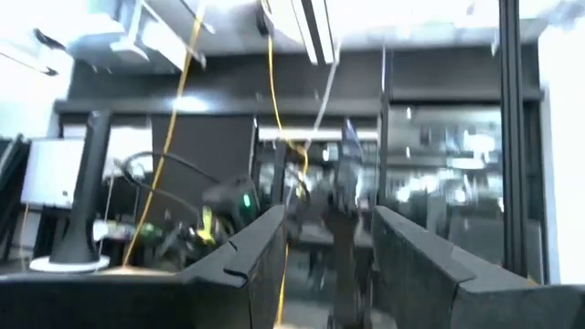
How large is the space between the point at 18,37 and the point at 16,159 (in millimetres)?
1608

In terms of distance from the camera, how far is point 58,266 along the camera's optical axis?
1.620m

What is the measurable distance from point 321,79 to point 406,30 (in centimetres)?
108.7

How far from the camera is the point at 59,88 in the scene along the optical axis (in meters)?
4.168

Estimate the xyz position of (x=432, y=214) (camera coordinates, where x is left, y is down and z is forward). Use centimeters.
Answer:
(-153.8, 52.4, 329.6)

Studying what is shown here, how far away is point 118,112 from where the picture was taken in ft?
13.025

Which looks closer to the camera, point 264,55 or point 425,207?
point 425,207

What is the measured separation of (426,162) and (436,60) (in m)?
1.204

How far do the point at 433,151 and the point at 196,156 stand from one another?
2811 millimetres

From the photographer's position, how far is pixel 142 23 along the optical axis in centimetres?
341.3

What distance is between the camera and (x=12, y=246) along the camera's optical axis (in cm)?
319.7

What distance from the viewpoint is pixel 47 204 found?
10.914 feet

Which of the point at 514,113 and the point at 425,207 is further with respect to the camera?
the point at 425,207

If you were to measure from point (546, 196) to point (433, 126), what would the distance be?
129.6cm

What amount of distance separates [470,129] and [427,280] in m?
3.903

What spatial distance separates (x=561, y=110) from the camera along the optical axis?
2931 millimetres

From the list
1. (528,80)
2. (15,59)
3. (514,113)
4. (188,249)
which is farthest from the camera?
(15,59)

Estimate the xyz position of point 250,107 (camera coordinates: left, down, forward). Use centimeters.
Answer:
(55.5, -75.2, 370.7)

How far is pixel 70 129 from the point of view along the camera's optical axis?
4.125 metres

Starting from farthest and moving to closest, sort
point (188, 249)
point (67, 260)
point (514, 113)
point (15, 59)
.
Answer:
point (15, 59) > point (67, 260) > point (514, 113) > point (188, 249)

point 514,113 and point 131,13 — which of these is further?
point 131,13

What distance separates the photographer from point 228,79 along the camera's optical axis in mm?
3871

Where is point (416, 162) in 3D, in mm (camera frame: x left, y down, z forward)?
(-1410, -61, 3438)
